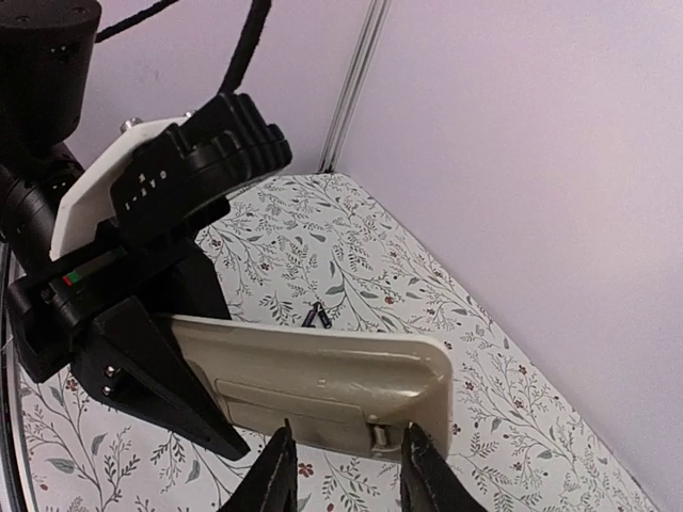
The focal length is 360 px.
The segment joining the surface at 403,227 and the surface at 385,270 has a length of 16.5 cm.
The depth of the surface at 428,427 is 9.4 cm.
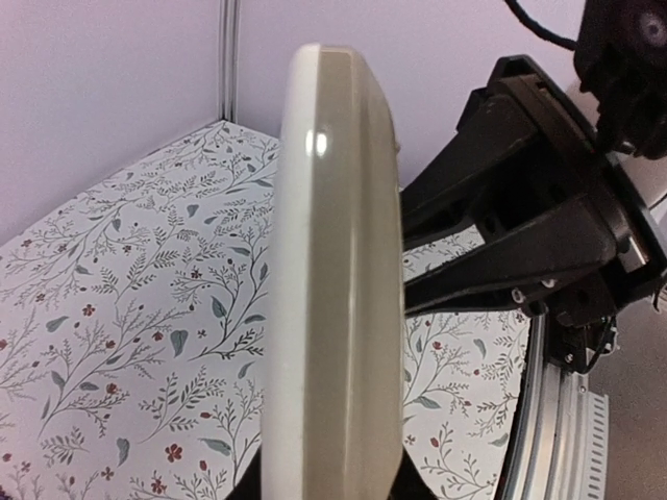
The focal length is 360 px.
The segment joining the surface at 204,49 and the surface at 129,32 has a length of 19.9 cm.
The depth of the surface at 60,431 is 24.0 cm.
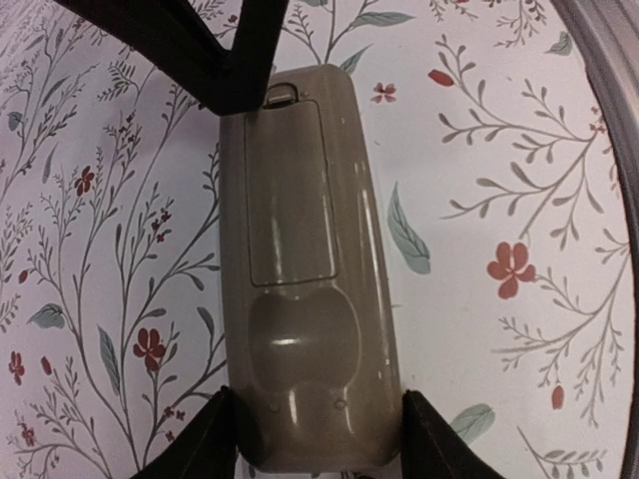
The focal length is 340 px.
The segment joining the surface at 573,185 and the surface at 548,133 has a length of 2.3 cm.
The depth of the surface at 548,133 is 11.0 cm.
